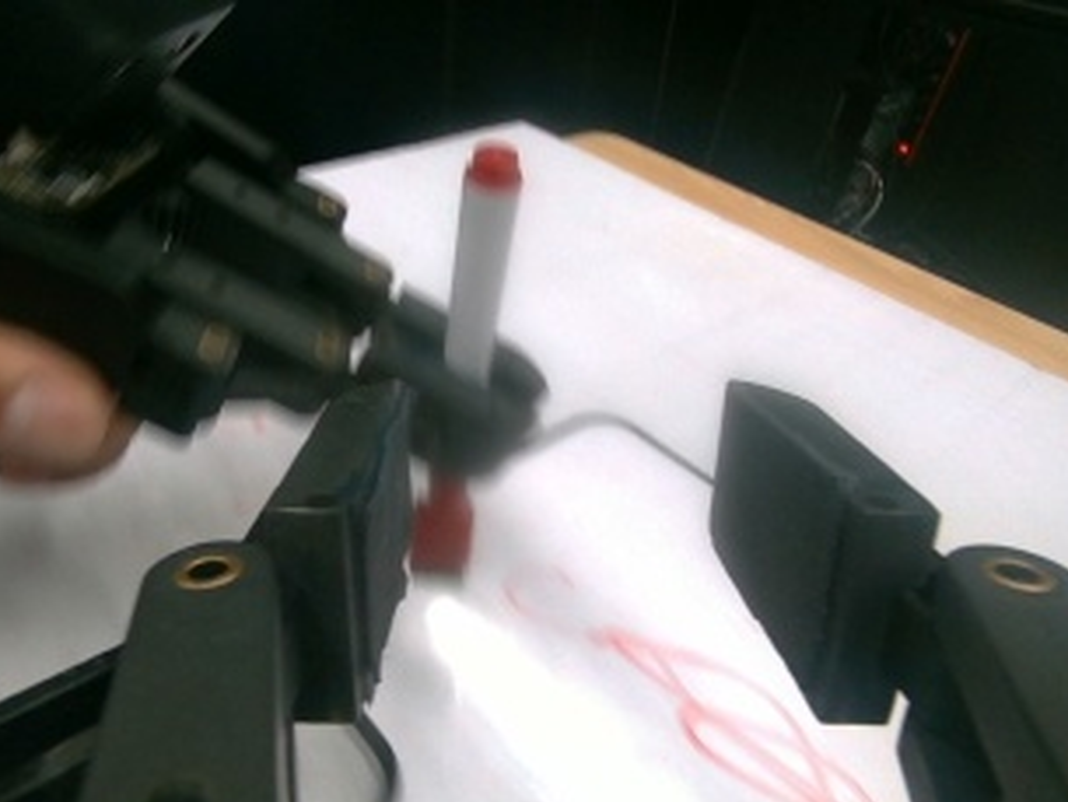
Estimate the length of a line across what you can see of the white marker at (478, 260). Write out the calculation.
Actual span ≈ 4.7 cm
Endpoints: (460, 372), (498, 144)
Span in pixels = sqrt((498 - 460)^2 + (372 - 144)^2) = 231 px
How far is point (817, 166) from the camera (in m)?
1.529
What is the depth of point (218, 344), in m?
0.140
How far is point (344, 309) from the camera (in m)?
0.176
